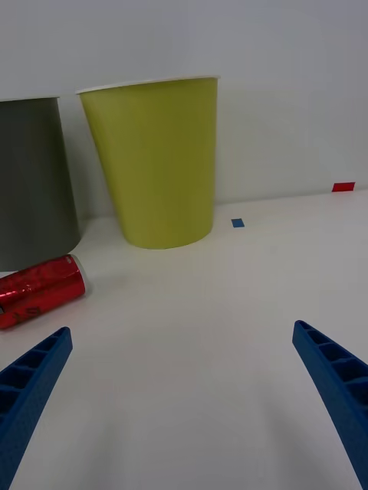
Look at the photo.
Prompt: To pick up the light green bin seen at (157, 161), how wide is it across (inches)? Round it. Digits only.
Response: 7

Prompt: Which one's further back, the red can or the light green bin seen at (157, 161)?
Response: light green bin

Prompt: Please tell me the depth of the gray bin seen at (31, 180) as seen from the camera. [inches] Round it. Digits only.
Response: 16

